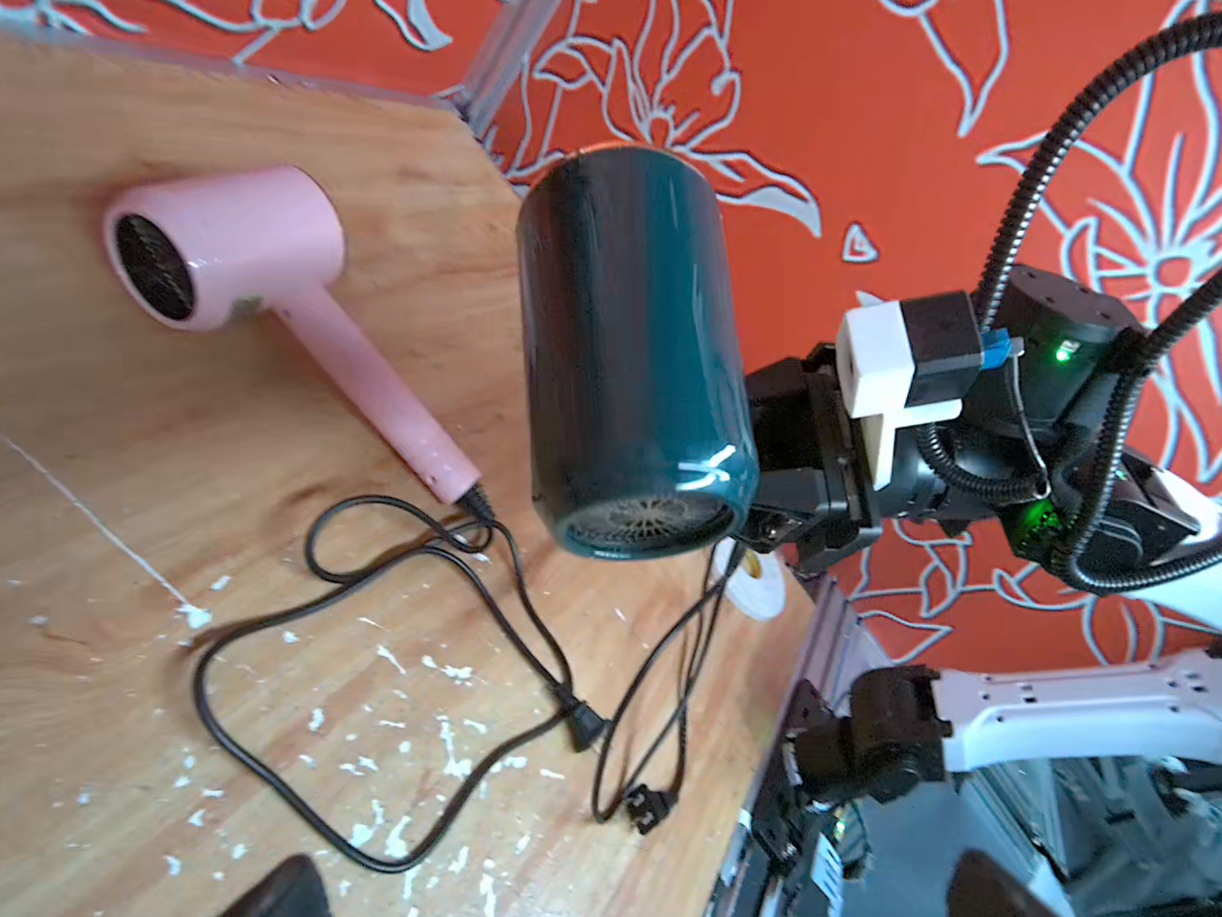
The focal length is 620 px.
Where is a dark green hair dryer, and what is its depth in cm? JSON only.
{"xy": [643, 449], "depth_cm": 17.8}
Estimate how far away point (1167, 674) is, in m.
0.453
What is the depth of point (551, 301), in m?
0.195
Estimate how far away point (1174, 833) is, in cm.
119.9
